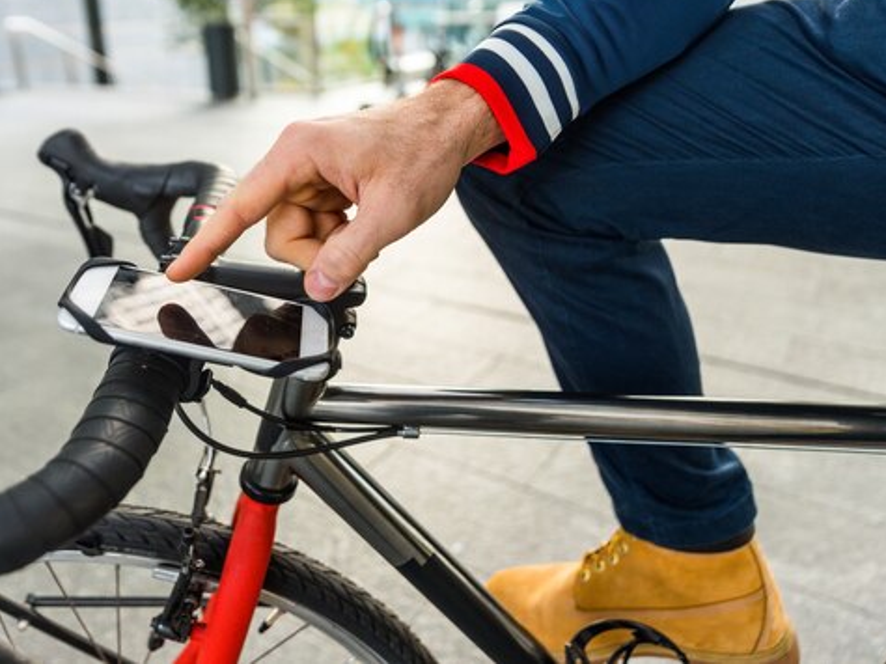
Prompt: If I'm looking through this camera, how far away is the phone mount at (107, 340)?
A) 18 in B) 32 in
Response: A)

Prompt: distance camera the surface at (676, 377)
A) 27 in B) 15 in
Response: A)

Prompt: Can you tell how far the surface at (666, 176) is from the camera?
A) 9 in B) 23 in C) 37 in D) 15 in
Response: B)

Prompt: How far is it from the phone mount at (107, 340) over to the smartphone at (198, 319)?
A) 1 in B) 2 in C) 6 in D) 3 in
Response: B)

